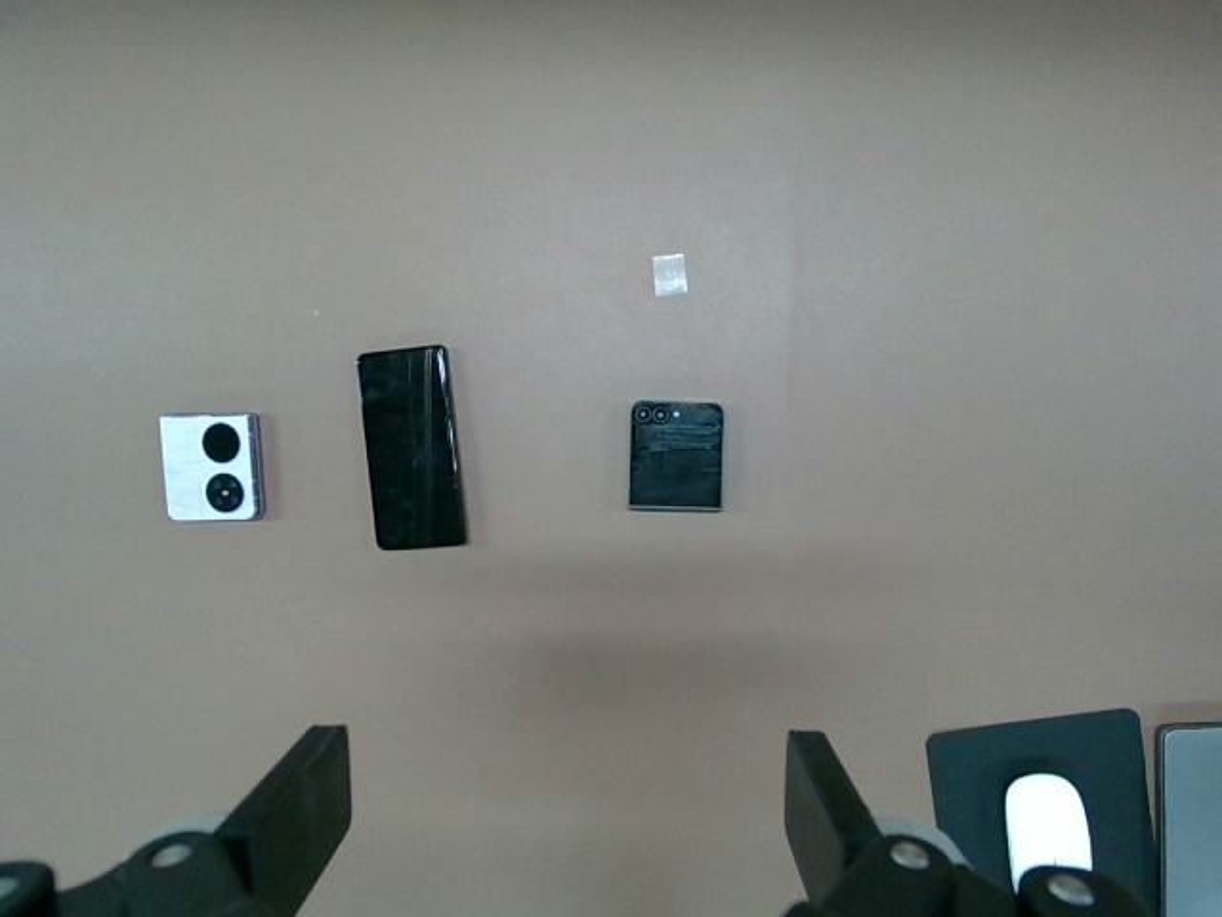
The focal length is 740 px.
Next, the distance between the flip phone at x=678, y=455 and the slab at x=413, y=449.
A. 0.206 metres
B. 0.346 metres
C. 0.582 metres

A. 0.206 metres

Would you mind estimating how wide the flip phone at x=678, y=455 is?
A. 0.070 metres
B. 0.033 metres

A. 0.070 metres

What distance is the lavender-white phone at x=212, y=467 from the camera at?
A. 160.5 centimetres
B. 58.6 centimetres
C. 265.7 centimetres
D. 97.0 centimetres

B. 58.6 centimetres

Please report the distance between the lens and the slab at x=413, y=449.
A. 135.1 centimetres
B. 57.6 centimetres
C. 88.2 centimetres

B. 57.6 centimetres

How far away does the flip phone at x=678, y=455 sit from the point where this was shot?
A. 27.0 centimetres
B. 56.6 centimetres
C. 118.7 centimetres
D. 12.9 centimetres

B. 56.6 centimetres

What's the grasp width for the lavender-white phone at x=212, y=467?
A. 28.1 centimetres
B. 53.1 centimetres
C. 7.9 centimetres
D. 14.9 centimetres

C. 7.9 centimetres

